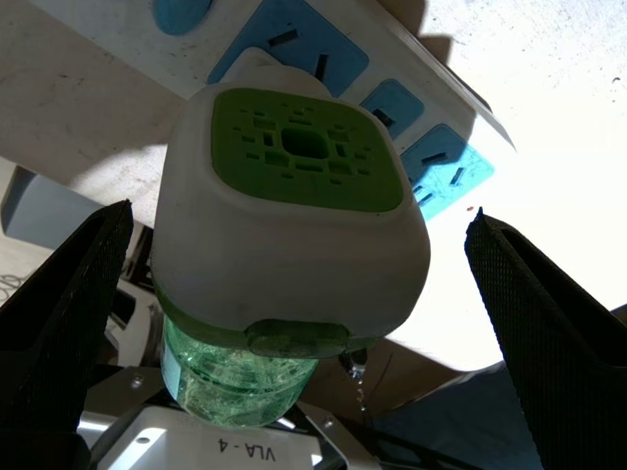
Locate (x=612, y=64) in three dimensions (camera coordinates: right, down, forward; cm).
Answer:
(12.6, -7.3, 20.3)

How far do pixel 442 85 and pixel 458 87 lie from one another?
0.017m

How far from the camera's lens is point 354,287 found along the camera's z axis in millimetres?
79

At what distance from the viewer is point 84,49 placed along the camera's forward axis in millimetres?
149

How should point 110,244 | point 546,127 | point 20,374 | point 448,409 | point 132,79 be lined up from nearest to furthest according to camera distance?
point 20,374 → point 110,244 → point 132,79 → point 546,127 → point 448,409

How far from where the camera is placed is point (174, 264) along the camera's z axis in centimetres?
7.5

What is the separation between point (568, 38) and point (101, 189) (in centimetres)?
20.7

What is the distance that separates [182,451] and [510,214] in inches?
12.43

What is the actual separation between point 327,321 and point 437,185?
11.0 centimetres

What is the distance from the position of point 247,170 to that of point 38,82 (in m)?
0.126

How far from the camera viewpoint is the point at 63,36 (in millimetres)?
144

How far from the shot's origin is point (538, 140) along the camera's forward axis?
0.227 metres

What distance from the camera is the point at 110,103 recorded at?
16.6 centimetres

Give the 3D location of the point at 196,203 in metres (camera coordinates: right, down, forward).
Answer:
(-0.020, -0.005, 0.074)

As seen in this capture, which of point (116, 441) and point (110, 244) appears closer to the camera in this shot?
point (110, 244)

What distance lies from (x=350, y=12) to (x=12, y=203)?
0.919 meters

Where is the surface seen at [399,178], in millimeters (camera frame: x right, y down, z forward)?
(17, -11, 90)

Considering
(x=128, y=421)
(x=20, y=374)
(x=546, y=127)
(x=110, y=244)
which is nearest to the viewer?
(x=20, y=374)

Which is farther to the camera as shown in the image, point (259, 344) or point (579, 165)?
point (579, 165)

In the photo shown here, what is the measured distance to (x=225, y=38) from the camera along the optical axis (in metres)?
0.126

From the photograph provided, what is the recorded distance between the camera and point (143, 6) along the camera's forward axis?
0.118 metres

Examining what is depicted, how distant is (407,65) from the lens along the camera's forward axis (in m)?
0.141

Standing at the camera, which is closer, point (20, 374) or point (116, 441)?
point (20, 374)
